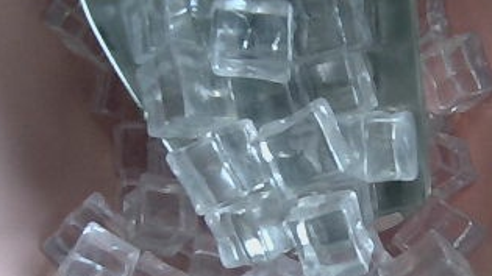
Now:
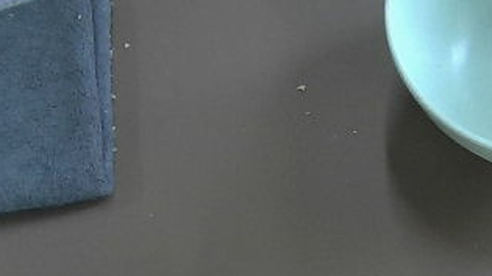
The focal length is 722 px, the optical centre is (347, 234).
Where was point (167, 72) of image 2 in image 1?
out of view
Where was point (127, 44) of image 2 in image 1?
out of view
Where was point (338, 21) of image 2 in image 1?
out of view
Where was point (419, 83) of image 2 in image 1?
out of view
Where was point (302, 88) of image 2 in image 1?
out of view
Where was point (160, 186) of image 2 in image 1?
out of view
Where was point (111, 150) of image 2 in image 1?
out of view
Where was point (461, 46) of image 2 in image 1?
out of view
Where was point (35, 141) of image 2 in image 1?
out of view
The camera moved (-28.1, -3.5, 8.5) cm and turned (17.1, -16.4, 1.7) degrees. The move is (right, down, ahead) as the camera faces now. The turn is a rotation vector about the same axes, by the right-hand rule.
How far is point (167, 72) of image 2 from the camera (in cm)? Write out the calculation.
Same point in image 1: out of view, so can't triangulate
Depth by eye ≈ 35.9 cm
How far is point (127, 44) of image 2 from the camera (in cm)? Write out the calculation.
Same point in image 1: out of view, so can't triangulate
Depth by eye ≈ 36.9 cm
